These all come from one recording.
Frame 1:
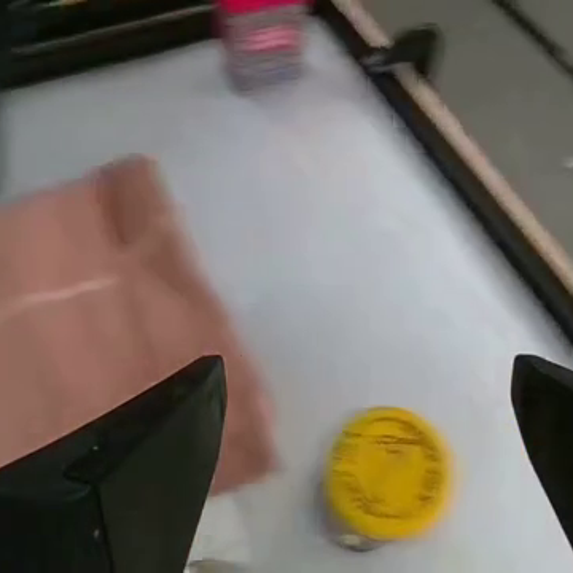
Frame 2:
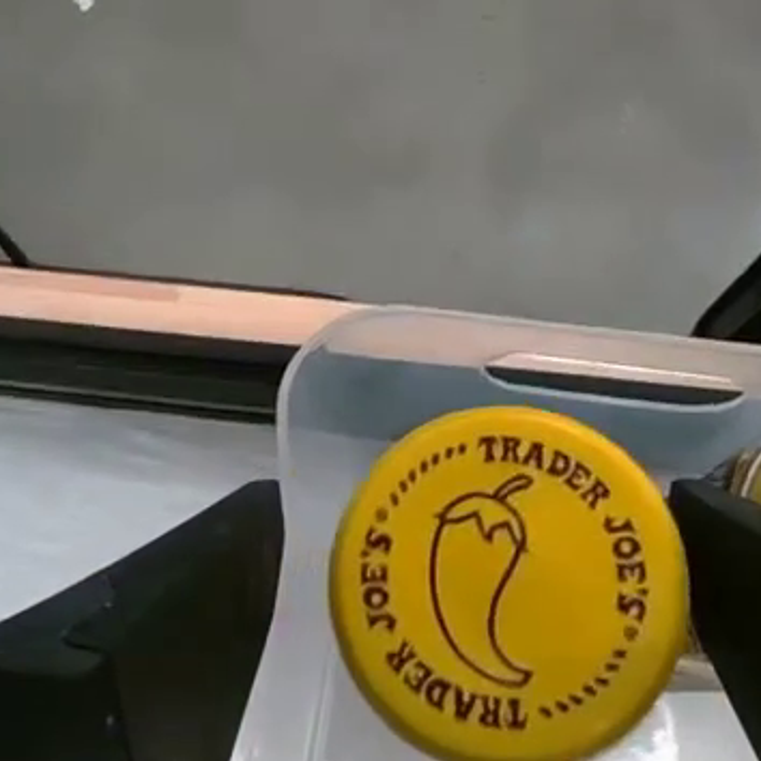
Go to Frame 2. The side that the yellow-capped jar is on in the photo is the right.
